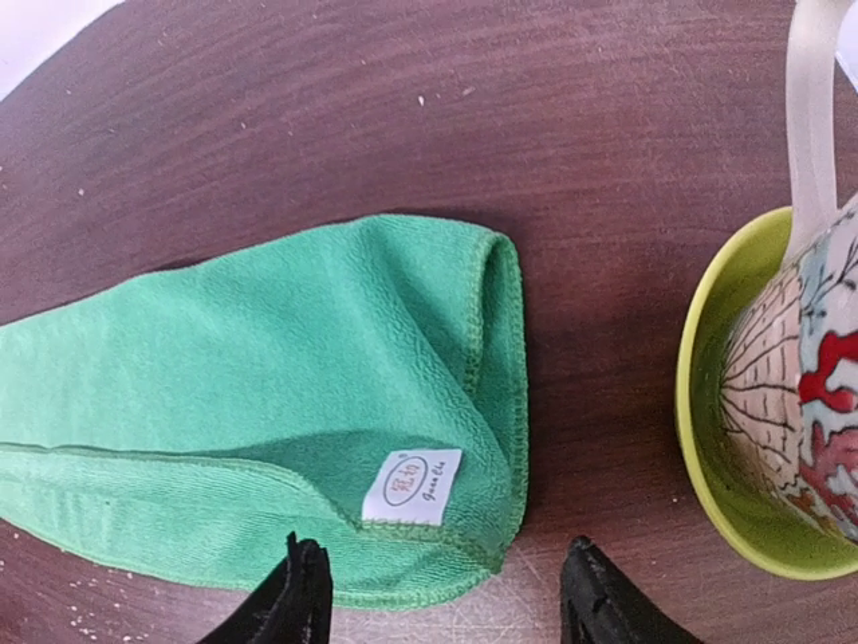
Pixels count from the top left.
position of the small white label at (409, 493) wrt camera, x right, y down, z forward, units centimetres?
-0.8, 5.1, 12.6
